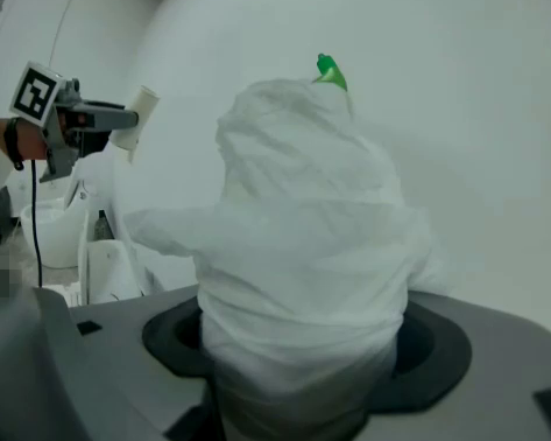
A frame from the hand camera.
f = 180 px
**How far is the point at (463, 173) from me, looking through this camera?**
0.174 m.

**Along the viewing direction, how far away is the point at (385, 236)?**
0.067 m.

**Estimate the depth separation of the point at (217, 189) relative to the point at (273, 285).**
0.389 m.

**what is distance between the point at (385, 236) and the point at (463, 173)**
0.271 m.

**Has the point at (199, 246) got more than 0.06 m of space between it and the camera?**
Yes.

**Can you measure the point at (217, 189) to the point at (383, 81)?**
0.447 m.

